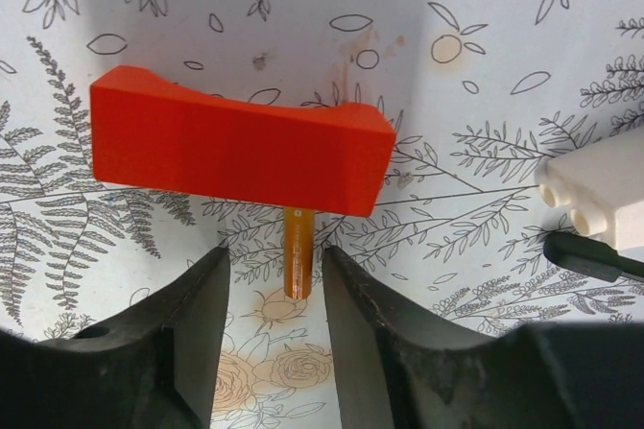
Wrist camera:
The span of the red block from edge to edge is 2.5 cm.
From the lens, the red block is about 10.3 cm away.
A ruler laid along the red block would read about 7.4 cm.
